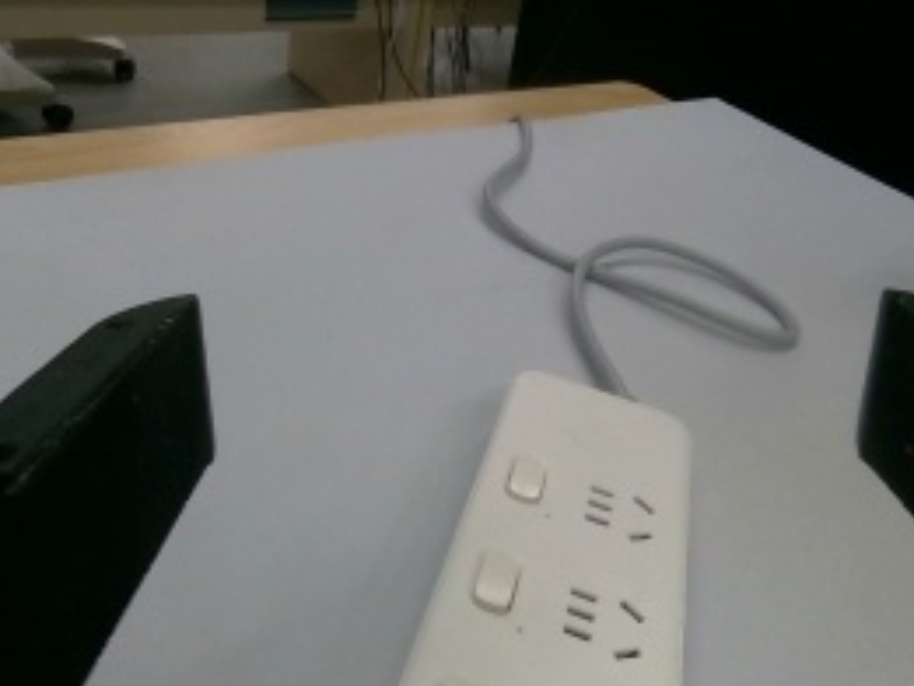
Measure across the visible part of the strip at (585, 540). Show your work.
Actual size ≈ 7.4 cm
Opposite edges: (451, 536), (682, 544)
Size in pixels = √((682 − 451)² + (544 − 536)²) = 231 px
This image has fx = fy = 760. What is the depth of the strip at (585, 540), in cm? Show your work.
Depth = focal length × actual size ÷ size in pixels = 760 × 7.4 ÷ 231 = 24.3 cm
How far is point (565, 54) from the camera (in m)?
1.511
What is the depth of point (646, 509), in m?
0.250
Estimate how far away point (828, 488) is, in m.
0.318
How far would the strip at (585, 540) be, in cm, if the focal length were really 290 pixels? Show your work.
Depth = focal length × actual size ÷ size in pixels = 290 × 7.4 ÷ 231 = 9.3 cm
